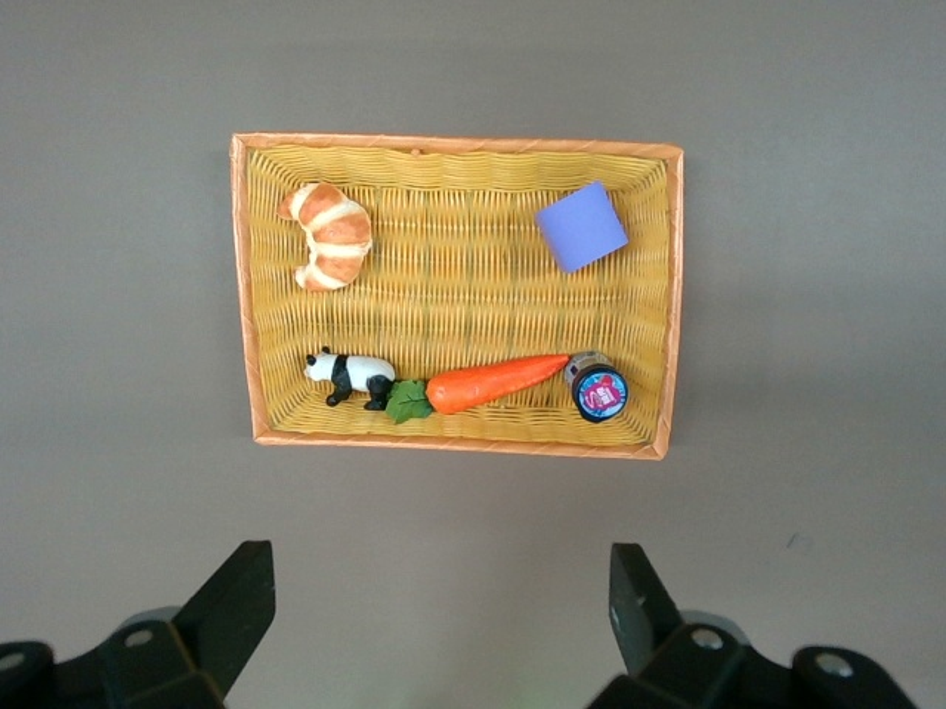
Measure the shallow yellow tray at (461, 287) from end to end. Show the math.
Real size ≈ 39.8 cm
Edges: (239, 290), (678, 301)
Size in the image = √((678 - 239)² + (301 - 290)²) = 439 px
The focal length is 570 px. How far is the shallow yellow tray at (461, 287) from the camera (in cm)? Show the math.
Depth = focal length · real size / size in the image = 570 · 39.8 / 439 = 51.7 cm
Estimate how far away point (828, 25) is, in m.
0.522
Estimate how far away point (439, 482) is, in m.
0.616
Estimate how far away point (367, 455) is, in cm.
61.3
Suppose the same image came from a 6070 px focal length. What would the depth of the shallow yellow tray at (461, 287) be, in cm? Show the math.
Depth = focal length · real size / size in the image = 6070 · 39.8 / 439 = 550.3 cm
